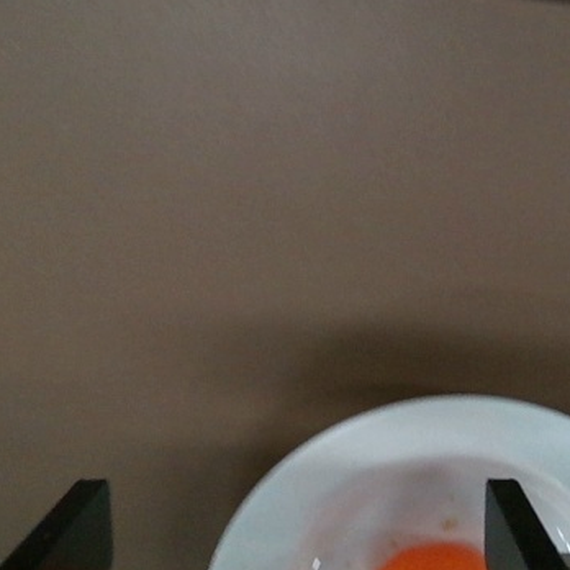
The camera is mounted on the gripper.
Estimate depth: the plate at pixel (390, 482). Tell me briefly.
Estimated at 28.8 cm.
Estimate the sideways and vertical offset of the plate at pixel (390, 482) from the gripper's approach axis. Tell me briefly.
You'd move 3.3 cm right and 5.3 cm down.
